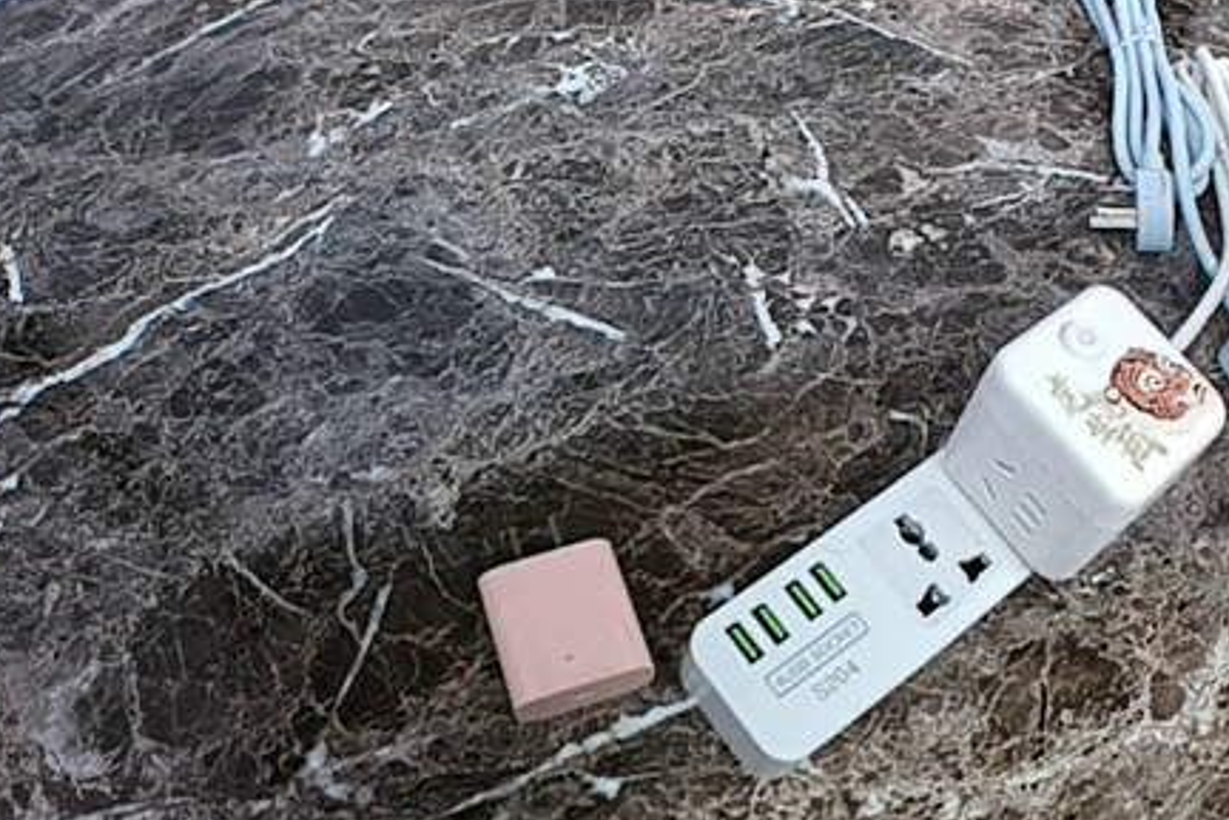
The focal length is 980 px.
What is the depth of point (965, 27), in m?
0.429
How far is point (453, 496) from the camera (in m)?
0.322
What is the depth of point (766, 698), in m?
0.266
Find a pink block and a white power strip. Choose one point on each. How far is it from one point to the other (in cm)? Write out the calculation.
Pink block: pixel (564, 619), depth ≈ 27.9 cm
White power strip: pixel (809, 647), depth ≈ 27.2 cm
Offset across the image ≈ 7.0 cm
Depth offset = 27.9 - 27.2 = 0.7 cm
Straight-line distance = sqrt(offset across the image^2 + depth offset^2) = sqrt(7.0^2 + 0.7^2) = 7.0 cm
